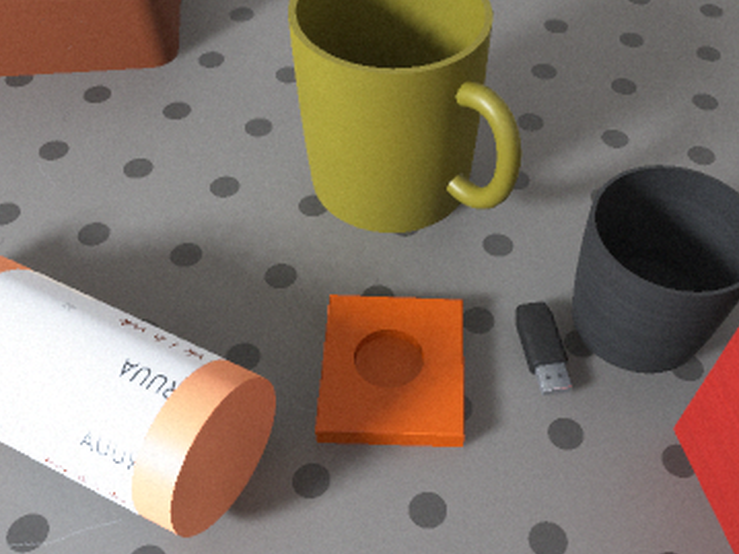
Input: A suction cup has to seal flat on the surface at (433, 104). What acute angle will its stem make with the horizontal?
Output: 0°
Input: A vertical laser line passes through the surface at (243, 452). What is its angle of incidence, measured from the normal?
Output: 90°
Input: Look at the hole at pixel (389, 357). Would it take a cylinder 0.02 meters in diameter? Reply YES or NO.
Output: YES
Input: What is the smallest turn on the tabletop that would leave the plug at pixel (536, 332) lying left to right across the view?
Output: 82°
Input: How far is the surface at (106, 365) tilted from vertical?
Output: 89°
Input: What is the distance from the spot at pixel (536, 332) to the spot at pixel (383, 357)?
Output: 0.06 meters
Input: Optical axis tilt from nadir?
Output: 40°
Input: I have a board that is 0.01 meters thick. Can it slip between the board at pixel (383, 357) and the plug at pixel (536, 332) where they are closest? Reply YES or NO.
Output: YES
